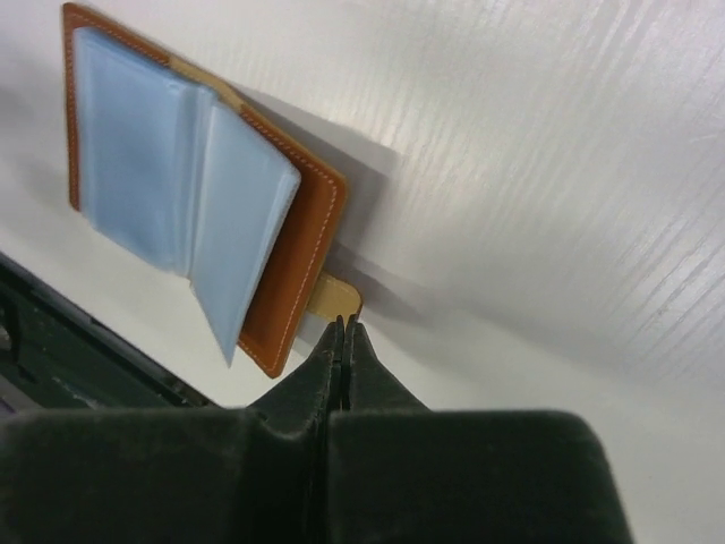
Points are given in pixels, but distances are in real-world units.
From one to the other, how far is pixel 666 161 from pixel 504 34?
59 mm

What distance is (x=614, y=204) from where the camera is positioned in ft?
0.440

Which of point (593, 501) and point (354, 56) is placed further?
point (354, 56)

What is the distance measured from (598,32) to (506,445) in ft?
0.419

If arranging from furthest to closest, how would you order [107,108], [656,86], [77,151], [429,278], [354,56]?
[77,151]
[107,108]
[429,278]
[354,56]
[656,86]

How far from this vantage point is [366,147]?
0.161 metres

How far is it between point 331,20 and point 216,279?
11.1 centimetres

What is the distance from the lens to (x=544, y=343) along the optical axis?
0.163 metres

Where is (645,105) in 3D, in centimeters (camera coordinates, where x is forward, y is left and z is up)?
(12.1, -7.7, 4.6)

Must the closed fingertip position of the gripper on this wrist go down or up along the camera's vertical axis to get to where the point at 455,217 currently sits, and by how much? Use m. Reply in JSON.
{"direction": "up", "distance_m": 0.040}

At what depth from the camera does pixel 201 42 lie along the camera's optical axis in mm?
173

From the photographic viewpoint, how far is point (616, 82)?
12.1 centimetres

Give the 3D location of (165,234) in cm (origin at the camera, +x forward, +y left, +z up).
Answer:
(21.1, 9.5, 1.9)

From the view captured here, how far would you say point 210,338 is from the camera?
25.0 cm

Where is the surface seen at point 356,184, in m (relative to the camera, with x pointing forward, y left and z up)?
(0.169, 0.004, 0.034)

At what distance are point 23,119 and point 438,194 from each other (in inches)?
9.32

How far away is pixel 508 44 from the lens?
129 mm

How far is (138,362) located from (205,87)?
0.691ft

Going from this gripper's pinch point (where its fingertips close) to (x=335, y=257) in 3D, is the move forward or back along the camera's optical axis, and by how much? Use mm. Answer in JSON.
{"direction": "forward", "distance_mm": 39}

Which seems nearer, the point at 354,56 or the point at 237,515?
the point at 237,515

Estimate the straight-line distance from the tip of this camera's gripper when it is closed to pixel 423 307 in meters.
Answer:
0.042

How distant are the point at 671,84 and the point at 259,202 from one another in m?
0.129

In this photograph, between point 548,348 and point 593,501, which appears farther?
point 548,348

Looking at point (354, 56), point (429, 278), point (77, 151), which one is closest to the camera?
point (354, 56)

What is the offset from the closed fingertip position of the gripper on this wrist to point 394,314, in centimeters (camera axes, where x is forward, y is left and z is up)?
(3.7, -1.8, 0.3)

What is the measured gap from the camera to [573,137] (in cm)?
13.2

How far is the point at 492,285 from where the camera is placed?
162 millimetres
